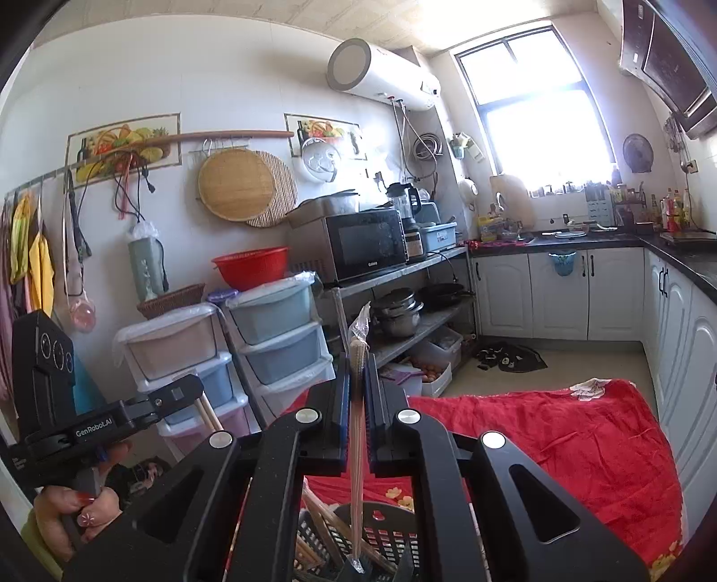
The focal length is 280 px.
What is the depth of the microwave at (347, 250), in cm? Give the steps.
Actual size ≈ 26.2 cm
Endpoints: (342, 214), (351, 279)
Size in the image = √((351 − 342)² + (279 − 214)²) = 66 px
Depth = focal length × actual size / size in the image = 280 × 26.2 / 66 = 111.2 cm
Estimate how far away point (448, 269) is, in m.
1.95
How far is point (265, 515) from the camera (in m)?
0.04
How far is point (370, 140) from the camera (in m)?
1.71
